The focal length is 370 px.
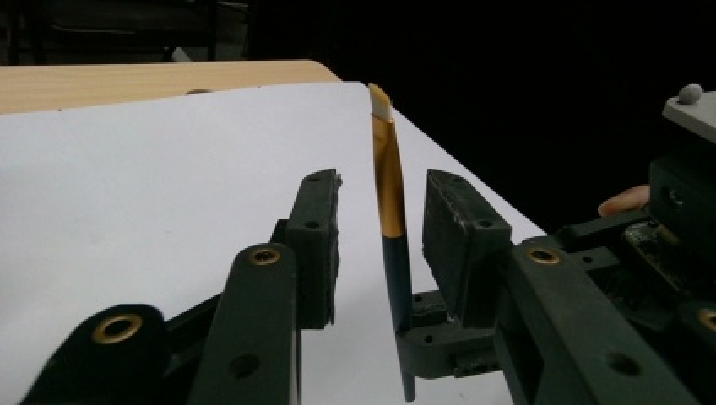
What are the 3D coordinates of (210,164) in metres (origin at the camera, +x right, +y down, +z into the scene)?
(-0.132, -0.034, 0.328)

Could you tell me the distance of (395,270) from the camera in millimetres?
110

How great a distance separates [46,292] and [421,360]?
21.5cm

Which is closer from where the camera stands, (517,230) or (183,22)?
(517,230)

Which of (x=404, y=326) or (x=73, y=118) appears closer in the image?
(x=404, y=326)

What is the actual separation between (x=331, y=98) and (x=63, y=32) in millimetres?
721

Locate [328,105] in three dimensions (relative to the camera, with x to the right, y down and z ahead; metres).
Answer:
(-0.038, -0.127, 0.480)

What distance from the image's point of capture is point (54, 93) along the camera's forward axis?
34.6 cm

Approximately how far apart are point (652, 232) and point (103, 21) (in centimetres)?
109.3

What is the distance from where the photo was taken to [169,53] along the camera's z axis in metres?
1.370

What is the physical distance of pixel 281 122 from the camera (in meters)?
0.413

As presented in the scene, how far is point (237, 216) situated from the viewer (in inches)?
11.75

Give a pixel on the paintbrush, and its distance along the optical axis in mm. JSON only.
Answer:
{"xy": [389, 193], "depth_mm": 102}

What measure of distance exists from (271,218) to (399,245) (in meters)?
0.229

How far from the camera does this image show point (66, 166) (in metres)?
0.271

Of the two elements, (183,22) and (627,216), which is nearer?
(627,216)

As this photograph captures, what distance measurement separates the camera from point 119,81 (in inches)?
15.44

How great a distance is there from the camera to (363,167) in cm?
41.2
